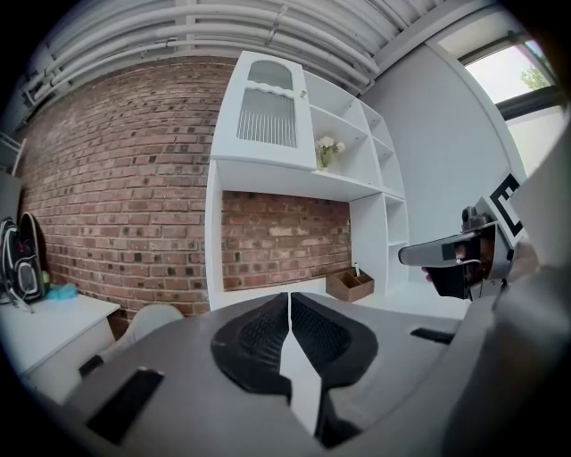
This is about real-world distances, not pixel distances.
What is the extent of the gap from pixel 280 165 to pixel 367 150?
55.8cm

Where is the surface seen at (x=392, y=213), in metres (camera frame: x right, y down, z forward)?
(0.677, -0.085, 0.738)

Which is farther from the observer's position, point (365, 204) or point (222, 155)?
point (365, 204)

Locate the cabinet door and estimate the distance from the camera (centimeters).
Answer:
(266, 111), 35.4 centimeters

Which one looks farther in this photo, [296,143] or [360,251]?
[360,251]

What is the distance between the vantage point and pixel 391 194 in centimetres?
59.5

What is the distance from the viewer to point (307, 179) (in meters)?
0.463

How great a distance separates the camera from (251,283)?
1.983 feet

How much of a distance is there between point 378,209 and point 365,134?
41.0 cm

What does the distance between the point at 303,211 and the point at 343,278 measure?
0.415 metres

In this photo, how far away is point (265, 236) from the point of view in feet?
2.124

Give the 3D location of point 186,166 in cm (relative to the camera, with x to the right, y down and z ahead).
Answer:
(-47.6, -28.9, 52.5)

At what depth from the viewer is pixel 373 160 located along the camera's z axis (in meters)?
0.577

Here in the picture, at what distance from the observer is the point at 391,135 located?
0.909 metres

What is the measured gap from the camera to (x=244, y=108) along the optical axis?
325 millimetres

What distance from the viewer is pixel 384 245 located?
1.835ft

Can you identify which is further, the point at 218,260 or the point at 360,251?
the point at 360,251

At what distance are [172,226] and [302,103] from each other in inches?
29.01
